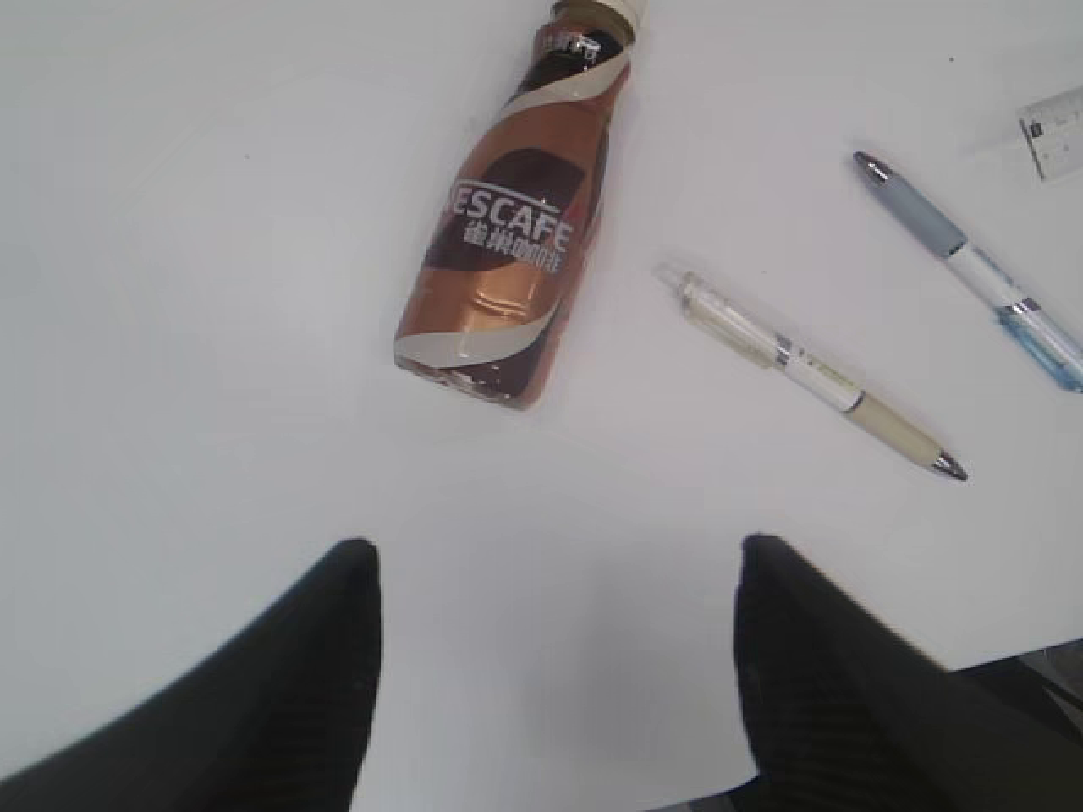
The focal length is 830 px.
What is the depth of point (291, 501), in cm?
34.4
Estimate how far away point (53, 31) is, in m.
0.34
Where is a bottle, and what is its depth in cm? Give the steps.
Pixel: (498, 283)
Endpoints: (464, 165), (598, 211)
Span in the image = sqrt((598 - 464)^2 + (211 - 165)^2) = 142 px
Actual span: about 5.1 cm
Distance = focal length * actual span / span in the image = 830 * 5.1 / 142 = 29.8 cm
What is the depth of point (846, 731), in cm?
8.1
